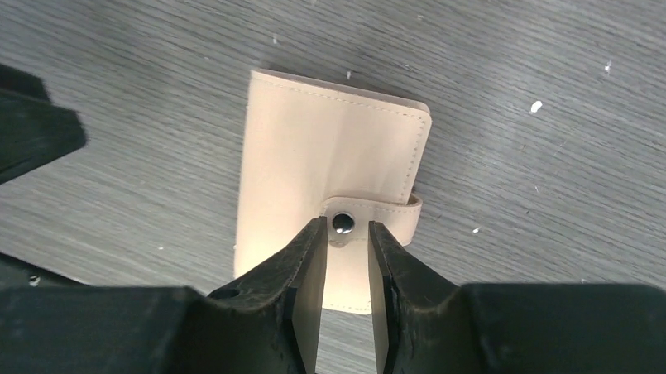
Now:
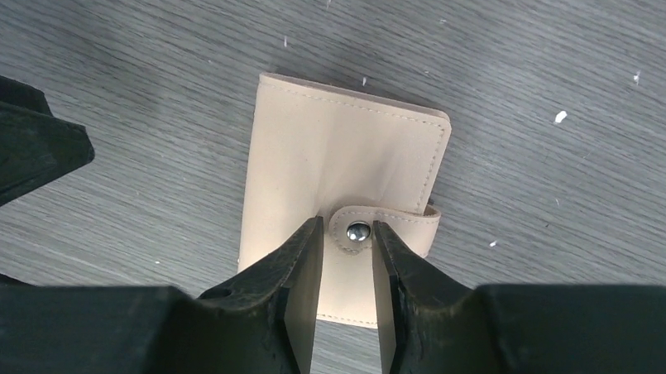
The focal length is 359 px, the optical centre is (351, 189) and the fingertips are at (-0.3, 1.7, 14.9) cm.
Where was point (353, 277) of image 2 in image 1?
[341, 266]
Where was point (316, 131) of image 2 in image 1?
[302, 121]
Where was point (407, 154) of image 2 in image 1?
[389, 146]
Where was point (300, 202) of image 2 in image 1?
[291, 193]
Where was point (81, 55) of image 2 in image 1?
[90, 54]
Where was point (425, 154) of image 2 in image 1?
[407, 145]
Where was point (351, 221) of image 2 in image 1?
[335, 211]
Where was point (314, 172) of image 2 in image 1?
[304, 164]
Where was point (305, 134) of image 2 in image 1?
[293, 124]
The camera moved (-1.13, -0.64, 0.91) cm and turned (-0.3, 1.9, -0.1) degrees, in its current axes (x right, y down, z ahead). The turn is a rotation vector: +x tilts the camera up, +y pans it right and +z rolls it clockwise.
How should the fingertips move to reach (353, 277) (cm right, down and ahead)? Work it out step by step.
In image 1: (341, 266)
Lens distortion: small
Corrected for the turn = (341, 266) rotated by (0.3, -1.9, 0.1) degrees = (329, 264)
Disparity in x = 329 - 353 = -24 px
Pixels from centre = 329 - 351 = -22 px
Depth = (focal length · move right - pixels from centre · move ahead) / disparity = (359 · (-1.13) - (-22) · 0.91) / (-24) = (-405.67 - (-20.02)) / (-24) = -385.65 / (-24) = 16.1 cm
Right of the camera = (x - centre x) · depth / focal length = (353 - 351) · 16.1 / 359 = 0.1 cm
Down from the camera = (y - centre y) · depth / focal length = (277 - 189) · 16.1 / 359 = 3.9 cm
From the fingertips = (right, down, depth) - fingertips = (0.1, 3.9, 16.1) - (-0.3, 1.7, 14.9) = (0.4, 2.2, 1.2) cm
Would closing now pinch that exact spot? no
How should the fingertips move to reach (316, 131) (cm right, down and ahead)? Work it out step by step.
In image 1: (302, 121)
Lens distortion: small
Corrected for the turn = (302, 121) rotated by (0.3, -1.9, 0.1) degrees = (290, 119)
Disparity in x = 290 - 316 = -26 px
Pixels from centre = 290 - 351 = -61 px
Depth = (focal length · move right - pixels from centre · move ahead) / disparity = (359 · (-1.13) - (-61) · 0.91) / (-26) = (-405.67 - (-55.51)) / (-26) = -350.16 / (-26) = 13.5 cm
Right of the camera = (x - centre x) · depth / focal length = (316 - 351) · 13.5 / 359 = -1.3 cm
Down from the camera = (y - centre y) · depth / focal length = (131 - 189) · 13.5 / 359 = -2.2 cm
From the fingertips = (right, down, depth) - fingertips = (-1.3, -2.2, 13.5) - (-0.3, 1.7, 14.9) = (-1.0, -3.9, -1.4) cm
Would closing now pinch that exact spot? no
